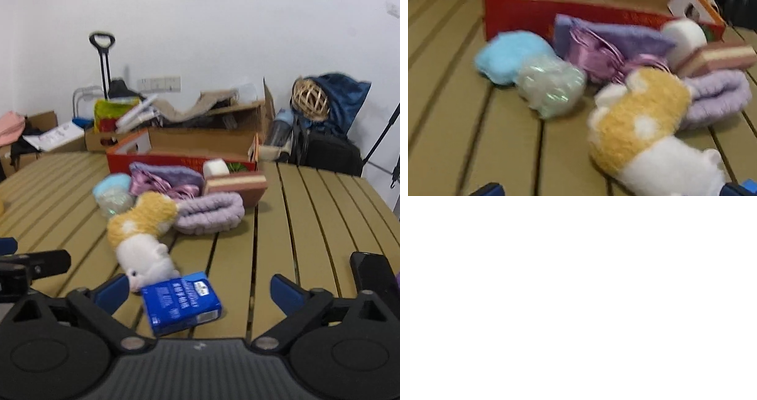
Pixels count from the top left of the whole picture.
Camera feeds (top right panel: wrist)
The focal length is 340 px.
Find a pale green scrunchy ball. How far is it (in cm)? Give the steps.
Location: (549, 83)
Edges: (520, 69), (576, 103)
Size in pixels = √((576 − 520)² + (103 − 69)²) = 66 px
Real size ≈ 6.0 cm
Depth = focal length × real size ÷ size in pixels = 340 × 6.0 ÷ 66 = 30.9 cm
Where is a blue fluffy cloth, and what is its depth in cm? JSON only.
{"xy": [510, 56], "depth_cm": 33.8}
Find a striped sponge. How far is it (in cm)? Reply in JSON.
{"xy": [720, 59], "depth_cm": 34.4}
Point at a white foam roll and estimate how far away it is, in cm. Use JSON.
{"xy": [684, 32], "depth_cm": 37.9}
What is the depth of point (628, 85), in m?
0.28
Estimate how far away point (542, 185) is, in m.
0.25
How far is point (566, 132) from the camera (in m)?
0.30
